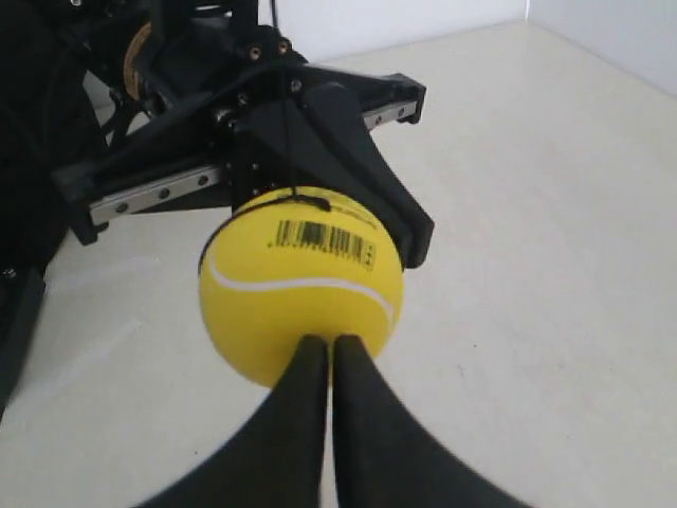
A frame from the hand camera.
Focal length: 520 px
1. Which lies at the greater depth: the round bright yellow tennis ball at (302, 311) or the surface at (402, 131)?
For the round bright yellow tennis ball at (302, 311) versus the surface at (402, 131), the deeper object is the surface at (402, 131).
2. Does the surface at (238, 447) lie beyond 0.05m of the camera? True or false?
True.
